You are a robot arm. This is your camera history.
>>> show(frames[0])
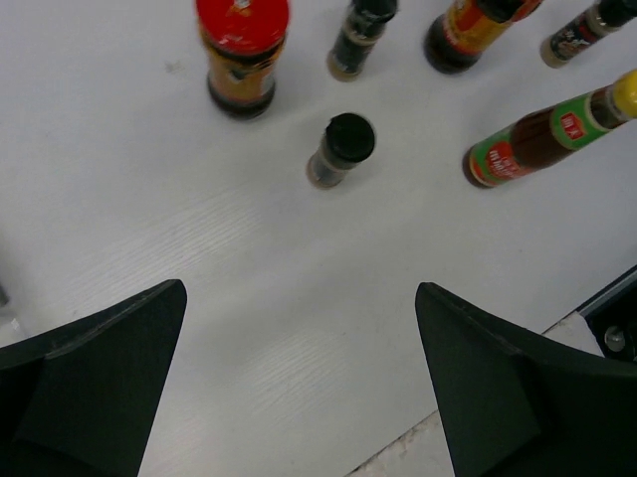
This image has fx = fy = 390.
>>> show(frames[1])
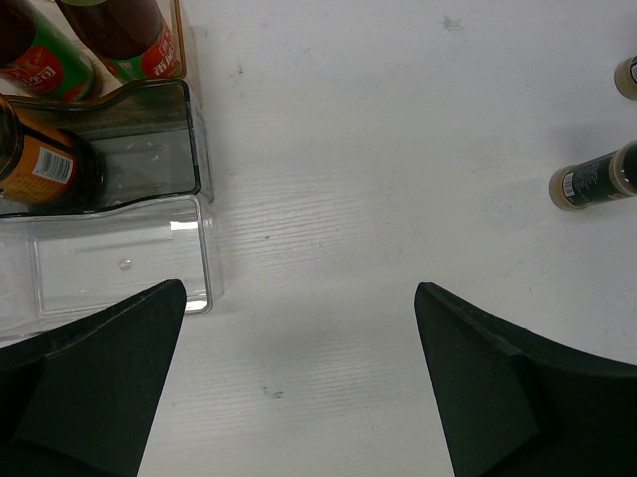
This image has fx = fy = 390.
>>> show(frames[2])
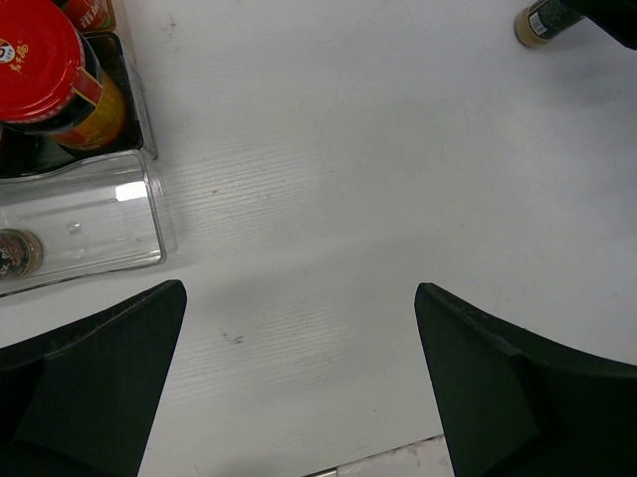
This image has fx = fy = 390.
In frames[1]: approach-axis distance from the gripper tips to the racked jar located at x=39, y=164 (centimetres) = 10.7
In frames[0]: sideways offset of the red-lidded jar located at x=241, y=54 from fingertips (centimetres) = left by 4.6
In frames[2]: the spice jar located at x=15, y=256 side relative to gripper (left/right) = left
